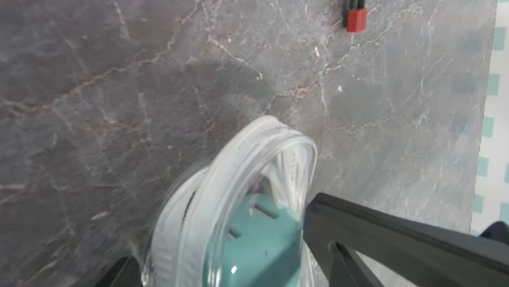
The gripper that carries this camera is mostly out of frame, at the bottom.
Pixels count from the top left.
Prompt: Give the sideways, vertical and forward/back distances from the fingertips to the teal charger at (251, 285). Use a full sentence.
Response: The gripper-frame move from the fingertips to the teal charger at (251, 285) is 7 millimetres right, 4 millimetres down and 1 millimetre back.

